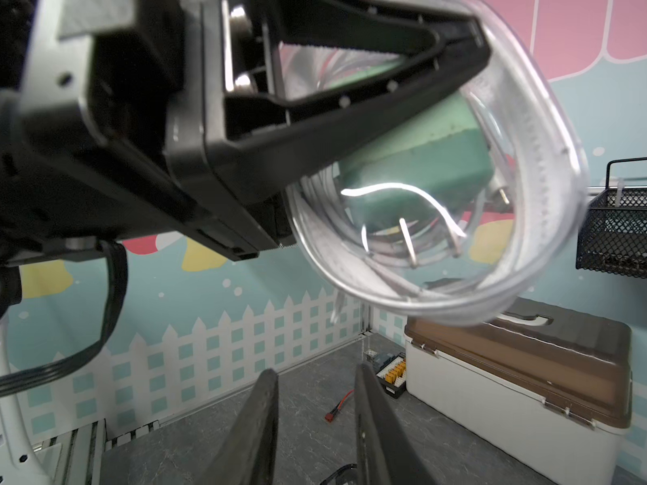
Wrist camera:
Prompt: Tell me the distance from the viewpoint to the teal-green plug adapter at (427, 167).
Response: 7.6 cm

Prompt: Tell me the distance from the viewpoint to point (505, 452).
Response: 49.7 cm

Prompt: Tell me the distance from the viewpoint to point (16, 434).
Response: 25.3 cm

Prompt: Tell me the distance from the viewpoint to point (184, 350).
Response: 61.9 cm

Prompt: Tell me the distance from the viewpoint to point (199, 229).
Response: 9.0 cm

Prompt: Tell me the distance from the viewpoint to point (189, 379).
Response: 63.7 cm

